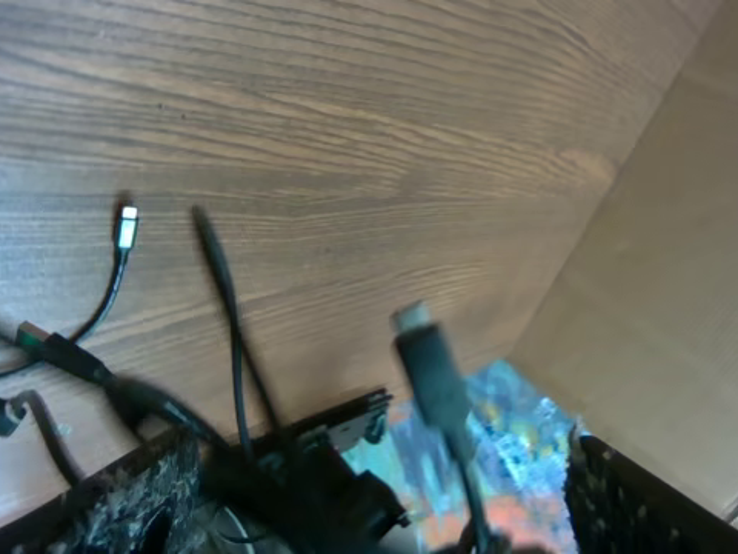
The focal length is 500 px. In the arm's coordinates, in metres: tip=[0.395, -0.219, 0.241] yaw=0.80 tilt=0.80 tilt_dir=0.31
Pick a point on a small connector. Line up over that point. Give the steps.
Small connector: pixel (128, 223)
Spot straight below the gripper: (20, 56)
Error right in the picture ≈ 0.011 m
Error up in the picture ≈ -0.105 m
Picture right, in the arm's axes = (cos(yaw), sin(yaw)) = (cos(0.80), sin(0.80)) = (0.697, 0.717)
Picture up, in the arm's axes = (-sin(yaw), cos(yaw)) = (-0.717, 0.697)
Move = error right × picture right + error up × picture up = 0.011 × (0.697, 0.717) + (-0.105) × (-0.717, 0.697) = (0.083, -0.065) m
Target = tip + move = (0.395, -0.219) + (0.083, -0.065) = (0.478, -0.284) m
Length of the move = √(0.083² + (-0.065)²) = 0.105 m
Lined up before moving (within 0.02 m)? 0.105 ≥ 0.02, so no
